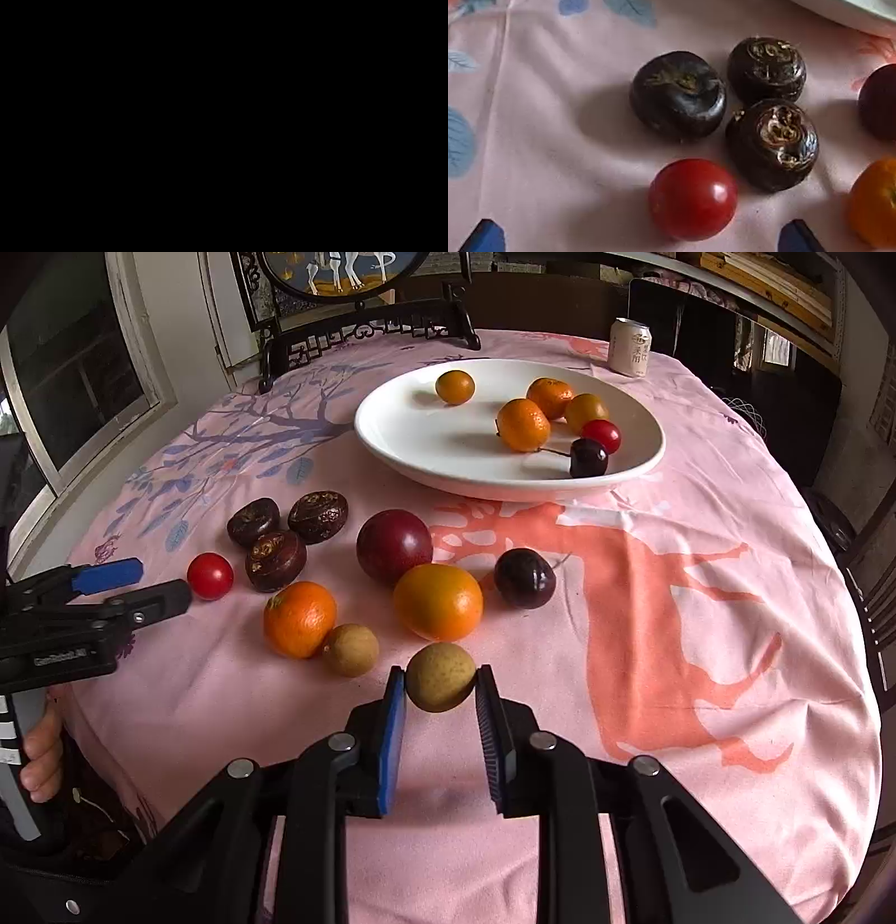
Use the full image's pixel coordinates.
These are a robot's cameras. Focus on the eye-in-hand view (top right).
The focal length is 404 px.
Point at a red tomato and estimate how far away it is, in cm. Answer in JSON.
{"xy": [693, 198], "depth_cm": 13.1}
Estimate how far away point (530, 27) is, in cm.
20.7
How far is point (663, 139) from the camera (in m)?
0.173
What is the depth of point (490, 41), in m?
0.199
